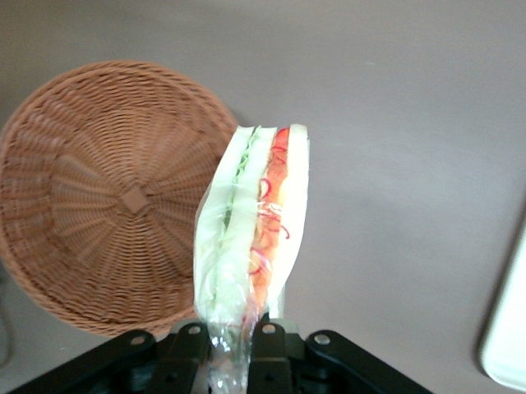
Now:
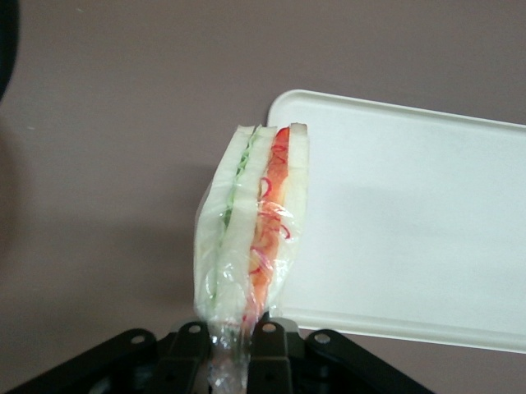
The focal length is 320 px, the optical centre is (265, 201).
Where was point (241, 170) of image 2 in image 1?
moved
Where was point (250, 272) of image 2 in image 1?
moved
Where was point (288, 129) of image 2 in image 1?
moved
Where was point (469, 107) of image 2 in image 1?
out of view
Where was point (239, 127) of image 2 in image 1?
moved
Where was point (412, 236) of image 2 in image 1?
out of view
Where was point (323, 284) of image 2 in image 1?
out of view
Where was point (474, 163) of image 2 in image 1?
out of view
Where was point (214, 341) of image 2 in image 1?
moved
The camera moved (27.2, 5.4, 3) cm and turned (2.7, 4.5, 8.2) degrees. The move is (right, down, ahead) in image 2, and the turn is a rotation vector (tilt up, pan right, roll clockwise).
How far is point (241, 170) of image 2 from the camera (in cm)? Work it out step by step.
Match in image 1: it moved, so can't triangulate
Depth ≈ 17.0 cm
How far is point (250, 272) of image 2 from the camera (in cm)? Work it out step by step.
Match in image 1: it moved, so can't triangulate
Depth ≈ 12.9 cm
